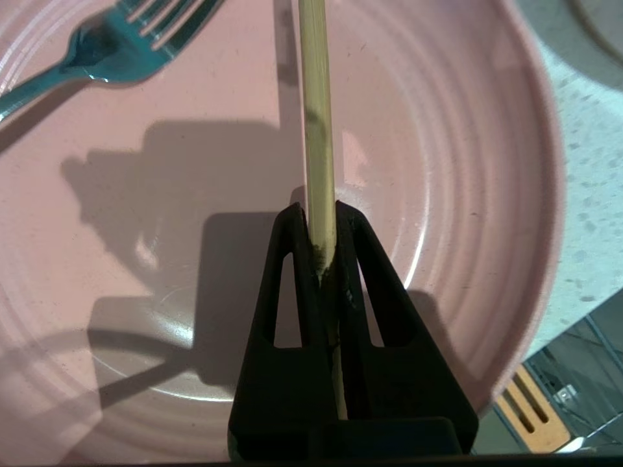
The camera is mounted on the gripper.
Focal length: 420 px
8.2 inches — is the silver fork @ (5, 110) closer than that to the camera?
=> Yep.
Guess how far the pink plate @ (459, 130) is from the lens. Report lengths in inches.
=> 5.9 inches.
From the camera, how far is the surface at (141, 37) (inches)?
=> 5.8 inches.
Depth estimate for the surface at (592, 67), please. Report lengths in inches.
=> 6.6 inches.
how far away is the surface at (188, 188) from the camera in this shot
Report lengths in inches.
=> 6.0 inches.
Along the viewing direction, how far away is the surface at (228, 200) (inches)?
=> 6.0 inches.
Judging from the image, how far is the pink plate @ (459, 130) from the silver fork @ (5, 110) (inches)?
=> 6.4 inches.
